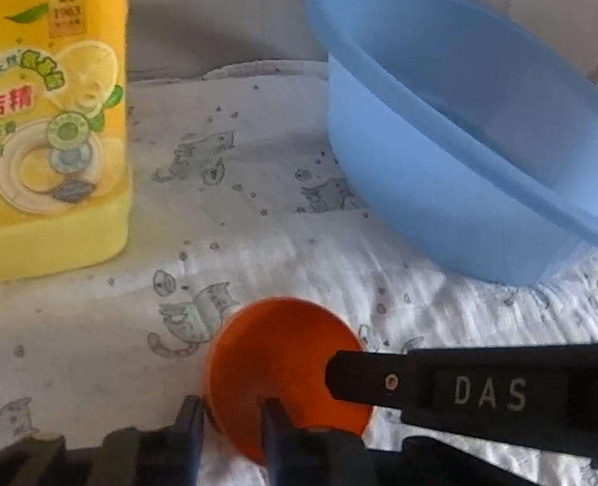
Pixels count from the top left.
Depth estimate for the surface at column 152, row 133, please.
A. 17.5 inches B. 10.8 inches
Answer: B.
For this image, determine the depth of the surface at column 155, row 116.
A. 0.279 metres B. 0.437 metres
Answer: A.
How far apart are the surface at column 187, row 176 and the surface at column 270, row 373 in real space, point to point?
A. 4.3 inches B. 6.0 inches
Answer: B.
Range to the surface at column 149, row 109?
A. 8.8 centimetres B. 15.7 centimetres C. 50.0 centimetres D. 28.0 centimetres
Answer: D.
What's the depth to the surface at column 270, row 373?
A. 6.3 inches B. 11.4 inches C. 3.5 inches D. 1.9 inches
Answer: A.
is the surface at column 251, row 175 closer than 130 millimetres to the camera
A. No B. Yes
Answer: A.
